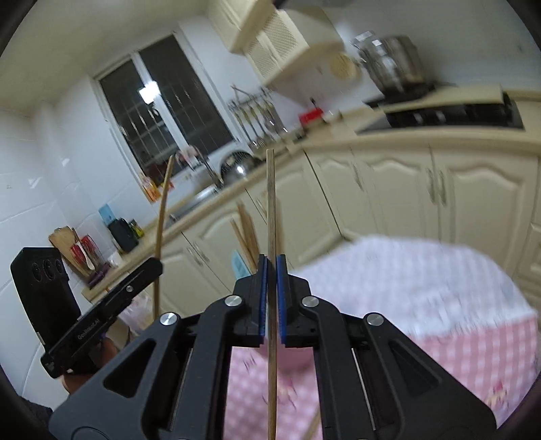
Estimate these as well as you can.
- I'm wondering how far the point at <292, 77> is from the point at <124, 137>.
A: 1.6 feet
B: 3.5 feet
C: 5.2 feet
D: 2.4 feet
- C
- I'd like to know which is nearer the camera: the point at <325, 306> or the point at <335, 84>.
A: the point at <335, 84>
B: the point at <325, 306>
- B
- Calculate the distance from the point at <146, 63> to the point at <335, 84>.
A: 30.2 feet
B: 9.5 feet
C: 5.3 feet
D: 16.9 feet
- C
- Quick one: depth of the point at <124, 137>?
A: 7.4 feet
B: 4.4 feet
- B
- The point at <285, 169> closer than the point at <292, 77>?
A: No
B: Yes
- B
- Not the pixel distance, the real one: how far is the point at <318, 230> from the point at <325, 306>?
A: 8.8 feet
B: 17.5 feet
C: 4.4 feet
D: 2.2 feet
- C
